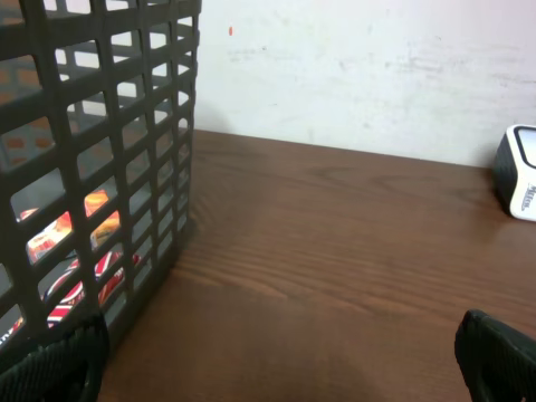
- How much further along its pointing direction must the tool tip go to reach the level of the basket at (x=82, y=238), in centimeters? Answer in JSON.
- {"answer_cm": 8.3}
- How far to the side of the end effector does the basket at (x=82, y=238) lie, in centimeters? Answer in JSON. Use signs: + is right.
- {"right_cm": -9.8}
